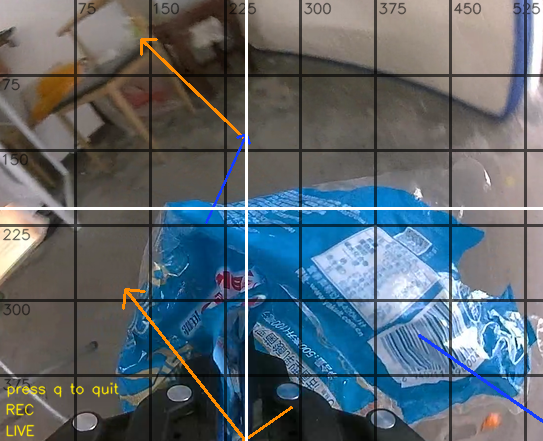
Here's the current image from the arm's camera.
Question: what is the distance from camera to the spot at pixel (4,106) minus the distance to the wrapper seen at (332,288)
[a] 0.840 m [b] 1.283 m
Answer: a

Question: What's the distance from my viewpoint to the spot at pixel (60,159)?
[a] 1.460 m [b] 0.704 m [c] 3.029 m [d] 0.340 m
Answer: a

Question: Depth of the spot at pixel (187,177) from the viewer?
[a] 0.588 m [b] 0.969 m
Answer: b

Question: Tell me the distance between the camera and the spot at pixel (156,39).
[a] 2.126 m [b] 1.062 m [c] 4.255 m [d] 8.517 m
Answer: b

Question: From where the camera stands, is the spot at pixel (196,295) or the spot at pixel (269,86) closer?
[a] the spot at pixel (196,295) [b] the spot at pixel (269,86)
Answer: a

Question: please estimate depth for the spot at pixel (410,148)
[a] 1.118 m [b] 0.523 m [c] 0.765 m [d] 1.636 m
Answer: c

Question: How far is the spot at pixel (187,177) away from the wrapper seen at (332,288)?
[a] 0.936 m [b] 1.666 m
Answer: a

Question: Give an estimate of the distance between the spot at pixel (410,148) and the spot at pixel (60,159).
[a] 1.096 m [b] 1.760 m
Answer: b

